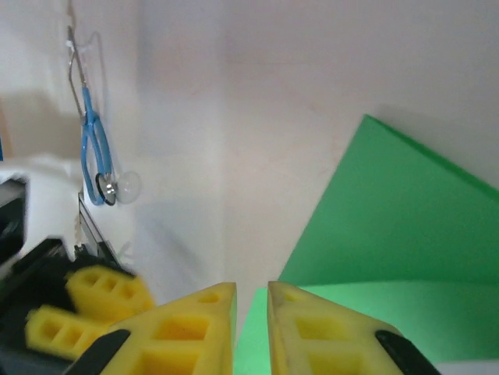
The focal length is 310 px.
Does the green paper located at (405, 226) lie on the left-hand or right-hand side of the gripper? right
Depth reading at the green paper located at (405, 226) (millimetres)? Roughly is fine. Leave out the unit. 107
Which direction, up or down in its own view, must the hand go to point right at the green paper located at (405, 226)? up
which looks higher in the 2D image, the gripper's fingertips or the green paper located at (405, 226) the green paper located at (405, 226)
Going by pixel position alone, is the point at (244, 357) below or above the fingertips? below
